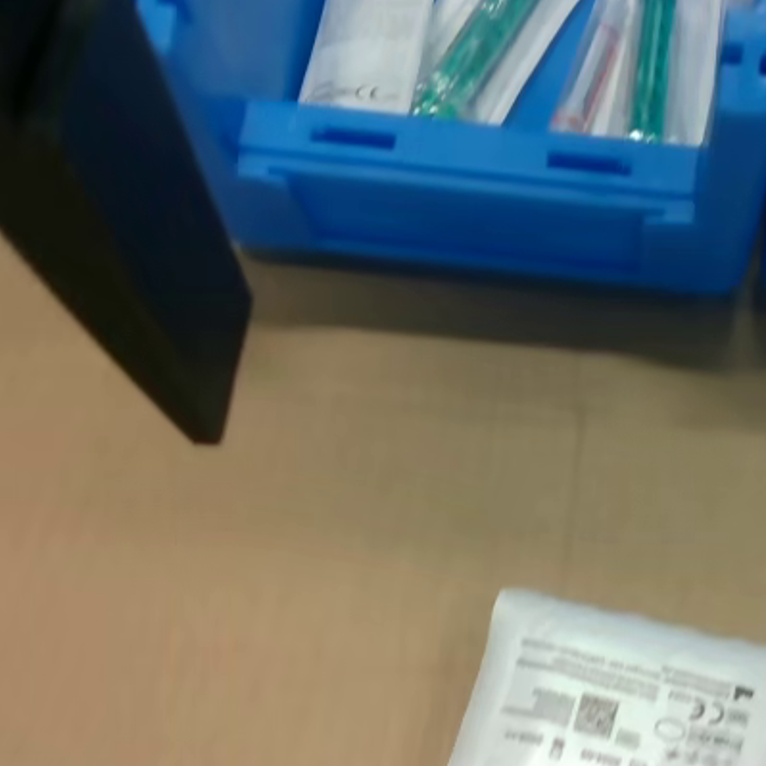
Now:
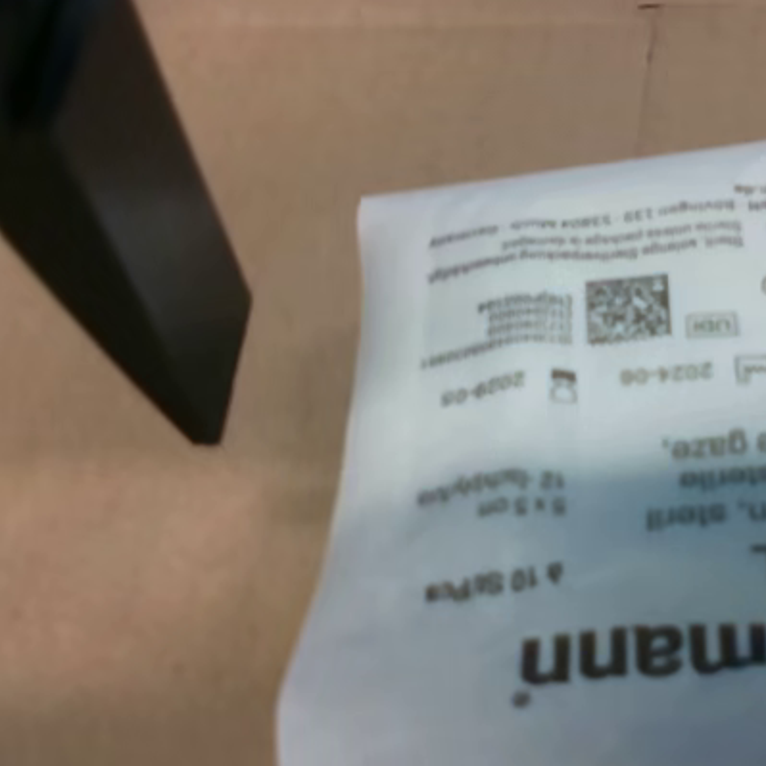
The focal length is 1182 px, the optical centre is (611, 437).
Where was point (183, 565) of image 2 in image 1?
out of view
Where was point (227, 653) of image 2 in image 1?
out of view
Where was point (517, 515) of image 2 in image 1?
out of view
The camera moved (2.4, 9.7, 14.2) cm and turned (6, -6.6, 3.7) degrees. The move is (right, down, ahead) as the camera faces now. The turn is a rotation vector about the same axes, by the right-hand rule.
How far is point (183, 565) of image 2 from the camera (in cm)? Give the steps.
Match in image 1: out of view, so can't triangulate
Depth: about 13.2 cm
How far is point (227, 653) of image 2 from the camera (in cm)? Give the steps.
Match in image 1: out of view, so can't triangulate
Depth: about 12.5 cm
